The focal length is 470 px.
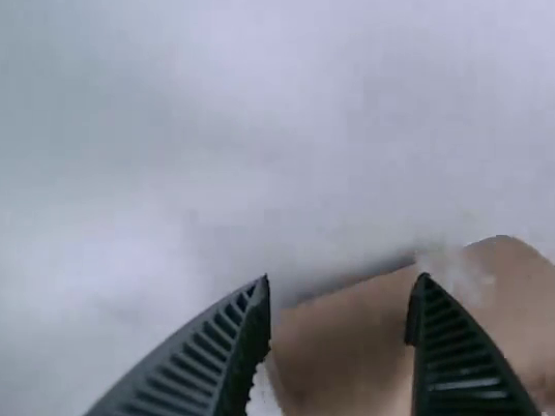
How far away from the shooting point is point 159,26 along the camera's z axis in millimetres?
176

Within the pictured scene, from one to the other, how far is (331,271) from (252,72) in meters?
0.083

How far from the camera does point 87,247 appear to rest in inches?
7.22

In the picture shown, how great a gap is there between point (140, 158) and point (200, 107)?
3.0 centimetres

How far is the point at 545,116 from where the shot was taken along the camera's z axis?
0.593 feet

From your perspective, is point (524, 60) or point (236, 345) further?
point (524, 60)

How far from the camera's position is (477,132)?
0.594 feet

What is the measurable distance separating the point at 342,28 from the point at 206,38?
0.167 feet

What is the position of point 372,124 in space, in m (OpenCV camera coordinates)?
(0.037, -0.032, 0.180)

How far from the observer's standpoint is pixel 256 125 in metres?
0.180

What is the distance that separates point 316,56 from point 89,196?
101mm

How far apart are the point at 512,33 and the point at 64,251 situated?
19.1 centimetres

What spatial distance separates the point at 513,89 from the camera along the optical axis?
179 mm

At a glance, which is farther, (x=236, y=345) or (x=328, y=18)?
(x=328, y=18)

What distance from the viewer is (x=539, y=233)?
186 millimetres

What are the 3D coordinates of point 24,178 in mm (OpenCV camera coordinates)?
(-95, -11, 180)

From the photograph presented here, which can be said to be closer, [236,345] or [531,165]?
[236,345]

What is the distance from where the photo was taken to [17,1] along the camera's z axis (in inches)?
6.86

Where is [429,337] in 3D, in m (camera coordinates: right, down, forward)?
(0.033, 0.028, 0.101)

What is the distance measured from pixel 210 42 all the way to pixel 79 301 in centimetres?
11.1

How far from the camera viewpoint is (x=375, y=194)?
183 mm
